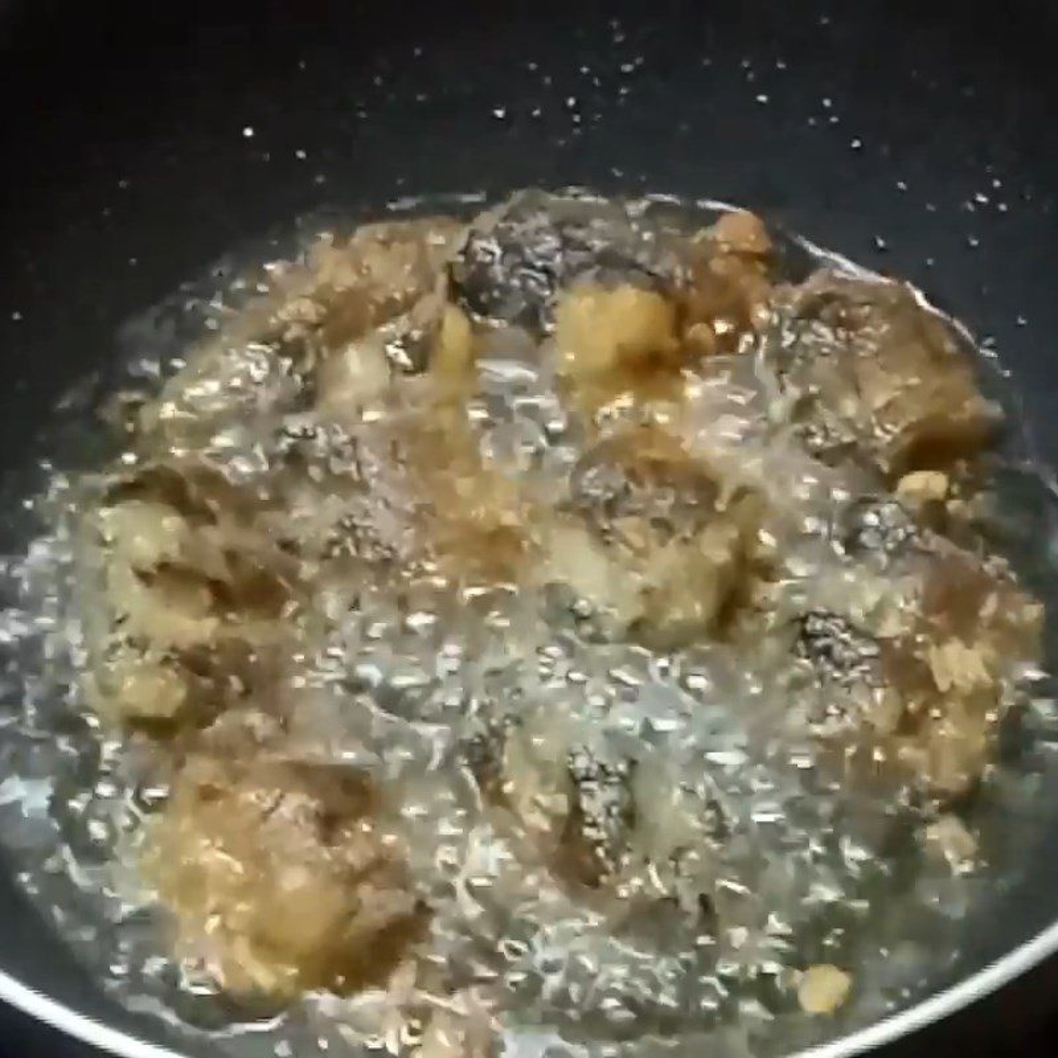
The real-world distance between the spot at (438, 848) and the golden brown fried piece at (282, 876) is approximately 3 centimetres.
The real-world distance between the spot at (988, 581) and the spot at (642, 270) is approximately 10 centimetres.
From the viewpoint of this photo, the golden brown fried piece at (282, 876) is 47 centimetres away.
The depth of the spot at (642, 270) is 55 centimetres.
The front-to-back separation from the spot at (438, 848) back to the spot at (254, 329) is 8 centimetres.
